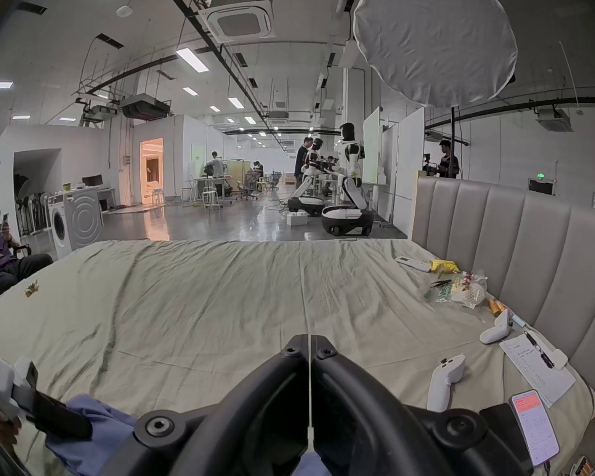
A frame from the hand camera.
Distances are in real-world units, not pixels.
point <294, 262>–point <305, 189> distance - 356 cm
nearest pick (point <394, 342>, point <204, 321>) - Point <394, 342>
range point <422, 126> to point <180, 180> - 663 cm
